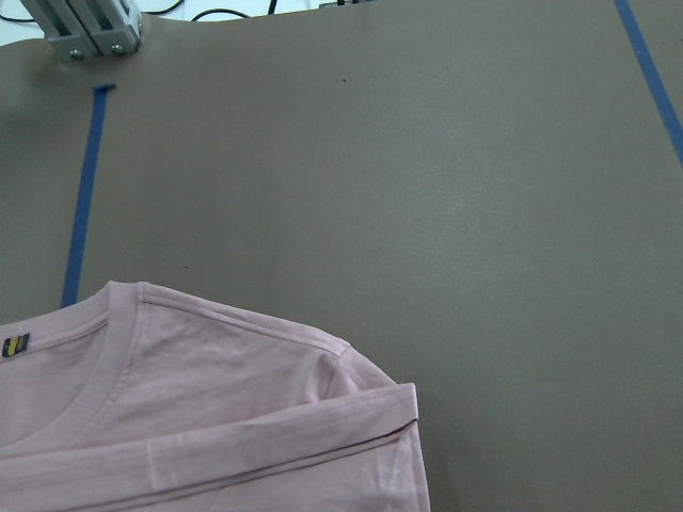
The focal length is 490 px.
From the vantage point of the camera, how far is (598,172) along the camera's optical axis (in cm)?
31.8

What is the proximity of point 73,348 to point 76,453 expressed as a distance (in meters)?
0.061

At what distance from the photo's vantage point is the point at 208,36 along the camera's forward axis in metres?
0.395

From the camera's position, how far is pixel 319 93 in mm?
363

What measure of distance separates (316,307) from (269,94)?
171 millimetres

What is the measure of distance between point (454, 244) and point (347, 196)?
0.249ft

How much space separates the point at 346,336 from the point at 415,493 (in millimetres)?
89

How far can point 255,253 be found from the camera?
313 millimetres

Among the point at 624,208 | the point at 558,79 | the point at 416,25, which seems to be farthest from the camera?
the point at 416,25

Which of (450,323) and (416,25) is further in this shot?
(416,25)

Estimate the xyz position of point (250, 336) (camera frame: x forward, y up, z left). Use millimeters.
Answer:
(290, -48, 54)

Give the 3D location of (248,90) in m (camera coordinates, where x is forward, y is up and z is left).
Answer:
(0.369, 0.123, 0.071)

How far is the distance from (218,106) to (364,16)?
0.138m

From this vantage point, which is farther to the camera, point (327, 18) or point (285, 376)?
point (327, 18)

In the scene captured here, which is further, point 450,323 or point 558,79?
point 558,79

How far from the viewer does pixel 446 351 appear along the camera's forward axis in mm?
278

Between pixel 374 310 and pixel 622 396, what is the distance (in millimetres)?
140

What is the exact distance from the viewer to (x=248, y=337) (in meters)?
0.290

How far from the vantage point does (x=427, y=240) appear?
1.009 feet

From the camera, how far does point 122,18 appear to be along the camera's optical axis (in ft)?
1.188

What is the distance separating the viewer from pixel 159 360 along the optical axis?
288mm

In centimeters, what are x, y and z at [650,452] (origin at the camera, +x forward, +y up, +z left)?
(24.9, -10.1, -15.6)

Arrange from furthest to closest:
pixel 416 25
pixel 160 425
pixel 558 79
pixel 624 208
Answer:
pixel 416 25
pixel 558 79
pixel 624 208
pixel 160 425
